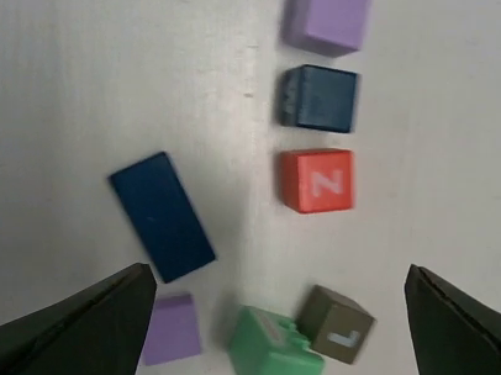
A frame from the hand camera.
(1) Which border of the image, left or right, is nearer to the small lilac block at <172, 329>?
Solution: Left.
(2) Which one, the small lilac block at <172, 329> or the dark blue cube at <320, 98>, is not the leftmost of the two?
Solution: The dark blue cube.
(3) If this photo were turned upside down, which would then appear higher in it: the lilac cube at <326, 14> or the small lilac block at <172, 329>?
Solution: The small lilac block.
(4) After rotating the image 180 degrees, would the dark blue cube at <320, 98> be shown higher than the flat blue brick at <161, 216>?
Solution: No.
